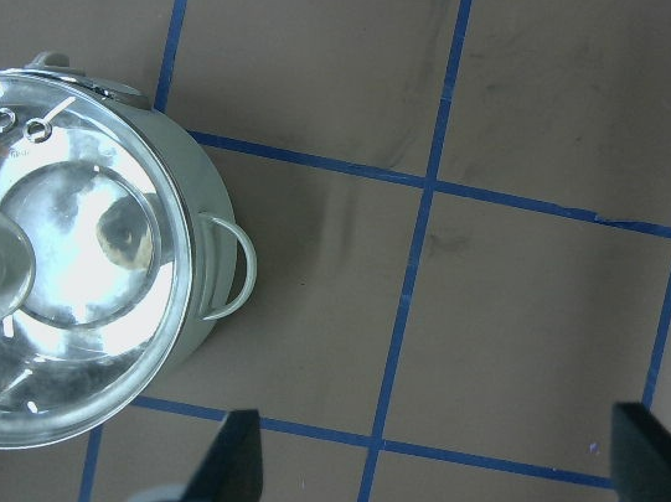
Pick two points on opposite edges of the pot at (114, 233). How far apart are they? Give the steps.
True span ≈ 21.6 cm
Opposite edges: (122, 86), (122, 408)
Span in the image = 408 - 86 = 322 px
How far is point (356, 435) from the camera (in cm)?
51.5
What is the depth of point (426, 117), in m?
0.508
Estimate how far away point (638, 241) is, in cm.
52.2
